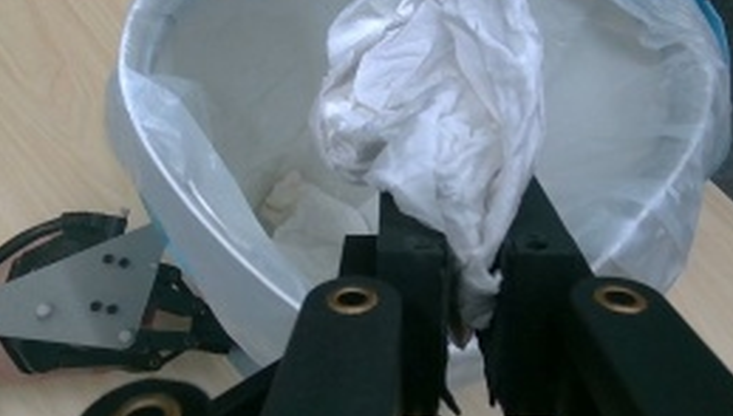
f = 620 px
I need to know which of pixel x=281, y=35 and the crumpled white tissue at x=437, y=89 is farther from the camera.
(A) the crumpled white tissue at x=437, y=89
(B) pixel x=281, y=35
B

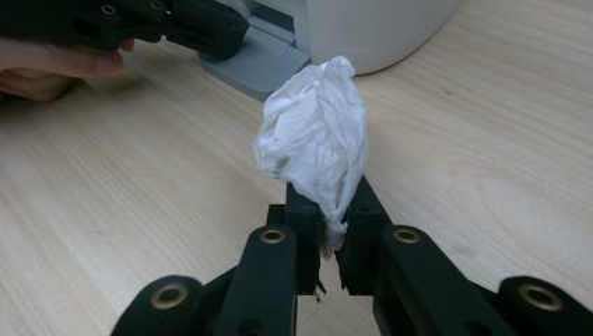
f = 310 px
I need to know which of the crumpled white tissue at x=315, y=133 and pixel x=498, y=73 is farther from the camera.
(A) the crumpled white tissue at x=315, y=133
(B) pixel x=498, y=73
B

